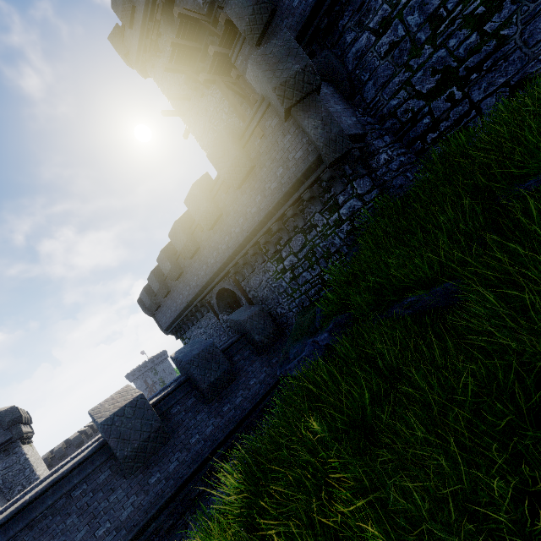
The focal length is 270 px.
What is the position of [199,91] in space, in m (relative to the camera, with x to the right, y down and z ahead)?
(-4.44, -11.12, 16.83)

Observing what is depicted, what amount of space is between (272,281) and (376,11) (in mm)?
10194

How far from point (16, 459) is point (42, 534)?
97.7ft

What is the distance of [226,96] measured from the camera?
1391 centimetres

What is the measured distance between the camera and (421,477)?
2732 mm

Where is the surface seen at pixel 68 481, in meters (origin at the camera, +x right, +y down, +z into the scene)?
(-5.52, 5.75, 7.37)

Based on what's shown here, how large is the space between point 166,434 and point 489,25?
1515 cm

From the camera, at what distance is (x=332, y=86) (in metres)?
9.70

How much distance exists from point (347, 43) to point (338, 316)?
9662mm

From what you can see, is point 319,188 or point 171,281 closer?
point 319,188

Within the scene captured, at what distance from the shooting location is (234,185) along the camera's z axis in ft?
34.9

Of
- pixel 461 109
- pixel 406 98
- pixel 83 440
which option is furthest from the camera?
pixel 83 440

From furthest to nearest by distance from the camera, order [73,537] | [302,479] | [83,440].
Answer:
[83,440], [73,537], [302,479]

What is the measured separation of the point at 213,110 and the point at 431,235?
1637 cm

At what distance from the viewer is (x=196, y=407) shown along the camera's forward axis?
9.84 m

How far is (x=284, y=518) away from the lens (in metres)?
3.40

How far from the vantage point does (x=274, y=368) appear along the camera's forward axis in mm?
12242

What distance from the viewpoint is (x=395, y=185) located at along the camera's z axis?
9055 mm

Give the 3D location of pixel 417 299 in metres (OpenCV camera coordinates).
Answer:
(2.74, 0.55, 5.06)

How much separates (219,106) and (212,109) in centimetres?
65

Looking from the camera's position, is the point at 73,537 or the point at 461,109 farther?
the point at 461,109

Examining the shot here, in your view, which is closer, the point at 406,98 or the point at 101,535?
the point at 101,535

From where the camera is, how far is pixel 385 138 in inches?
371
